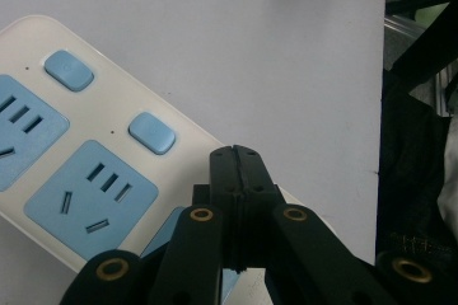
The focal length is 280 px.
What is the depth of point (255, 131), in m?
0.15
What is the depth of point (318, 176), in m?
0.15
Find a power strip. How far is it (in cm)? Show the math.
Position in the image: (68, 146)
Opposite edges: (6, 218), (119, 67)
Apparent span = √((119 - 6)² + (218 - 67)²) = 189 px
True span ≈ 7.0 cm
Distance from the camera = focal length × true span / apparent span = 280 × 7.0 / 189 = 10.4 cm
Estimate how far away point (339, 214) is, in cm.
15.2
